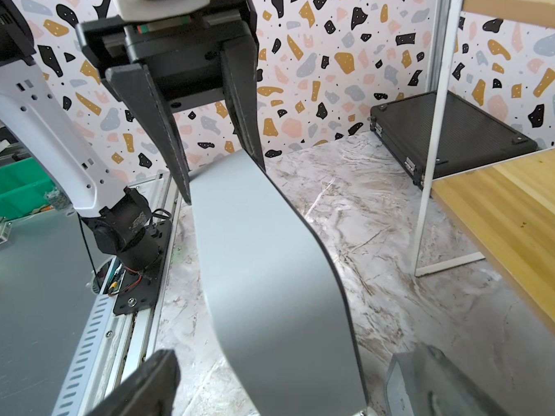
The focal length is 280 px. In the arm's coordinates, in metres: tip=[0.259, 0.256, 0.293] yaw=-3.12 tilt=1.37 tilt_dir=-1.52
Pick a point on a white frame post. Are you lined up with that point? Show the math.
White frame post: pixel (429, 171)
Going straight down, the gripper lands at: (297, 361)
Gap right in the picture ≈ 0.134 m
Gap up in the picture ≈ 0.218 m
Picture right, in the arm's axes = (cos(yaw), sin(yaw)) = (cos(-3.12), sin(-3.12)) = (-1.000, -0.022)
Picture up, in the arm's axes = (-sin(yaw), cos(yaw)) = (0.022, -1.000)
Move = gap right · picture right + gap up · picture up = 0.134 · (-1.000, -0.022) + 0.218 · (0.022, -1.000) = (-0.129, -0.221) m
Target = tip + move = (0.259, 0.256) + (-0.129, -0.221) = (0.130, 0.035) m
Length of the move = √((-0.129)² + (-0.221)²) = 0.256 m
Lined up (within 0.02 m)? 0.256 ≥ 0.02, so no
